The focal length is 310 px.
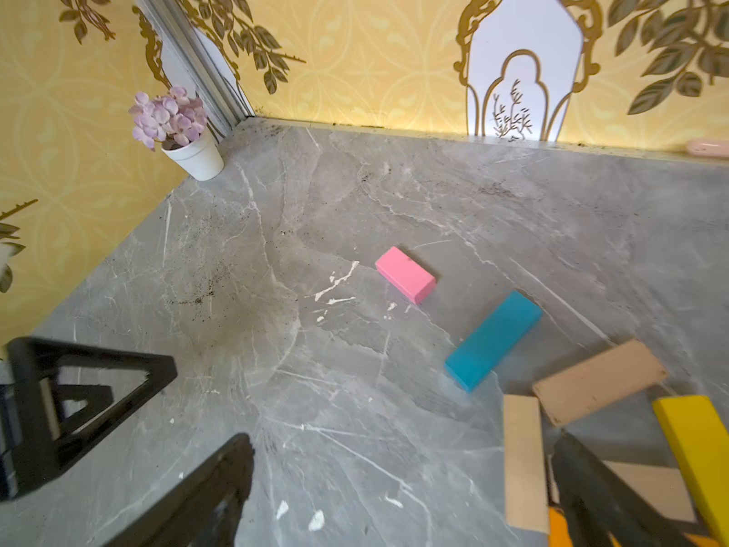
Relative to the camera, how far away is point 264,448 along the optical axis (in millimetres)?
264

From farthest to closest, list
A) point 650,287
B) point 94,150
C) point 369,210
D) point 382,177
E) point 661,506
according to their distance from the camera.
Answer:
point 94,150, point 382,177, point 369,210, point 650,287, point 661,506

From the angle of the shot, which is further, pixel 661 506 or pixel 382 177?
pixel 382 177

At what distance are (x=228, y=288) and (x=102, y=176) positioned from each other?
0.296m

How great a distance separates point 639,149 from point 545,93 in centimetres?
13.7

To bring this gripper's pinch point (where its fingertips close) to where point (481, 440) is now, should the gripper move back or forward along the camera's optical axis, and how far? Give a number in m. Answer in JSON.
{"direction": "forward", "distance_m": 0.127}

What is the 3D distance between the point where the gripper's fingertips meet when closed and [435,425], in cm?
16.0

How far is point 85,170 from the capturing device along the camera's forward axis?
19.00 inches

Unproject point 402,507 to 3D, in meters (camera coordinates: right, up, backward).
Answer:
(0.028, -0.154, -0.214)

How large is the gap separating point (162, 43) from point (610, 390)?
71.5 cm

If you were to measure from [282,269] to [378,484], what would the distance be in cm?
23.3

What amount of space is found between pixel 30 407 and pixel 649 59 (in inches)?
21.30

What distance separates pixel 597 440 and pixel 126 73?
27.80 inches

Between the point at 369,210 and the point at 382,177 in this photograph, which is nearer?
the point at 369,210

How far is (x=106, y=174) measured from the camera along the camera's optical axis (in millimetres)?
500

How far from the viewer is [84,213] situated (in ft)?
1.621

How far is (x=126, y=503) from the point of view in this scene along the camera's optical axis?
27.2 centimetres

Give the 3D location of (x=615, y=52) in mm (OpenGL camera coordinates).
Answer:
(270, 222, -305)

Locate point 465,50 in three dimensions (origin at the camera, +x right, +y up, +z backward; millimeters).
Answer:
(126, 256, -369)

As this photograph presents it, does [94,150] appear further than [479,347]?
Yes

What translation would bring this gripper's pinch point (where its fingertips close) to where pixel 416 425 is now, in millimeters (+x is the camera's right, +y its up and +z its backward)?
(32, -61, -146)

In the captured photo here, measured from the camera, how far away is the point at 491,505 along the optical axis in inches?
7.86

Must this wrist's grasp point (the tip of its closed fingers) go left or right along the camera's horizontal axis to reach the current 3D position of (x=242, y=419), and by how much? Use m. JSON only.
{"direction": "left", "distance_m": 0.116}

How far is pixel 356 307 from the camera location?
1.037 feet

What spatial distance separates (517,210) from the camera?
0.331 meters

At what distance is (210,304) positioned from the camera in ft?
1.223

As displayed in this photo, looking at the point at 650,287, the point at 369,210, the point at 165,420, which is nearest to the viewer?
the point at 650,287
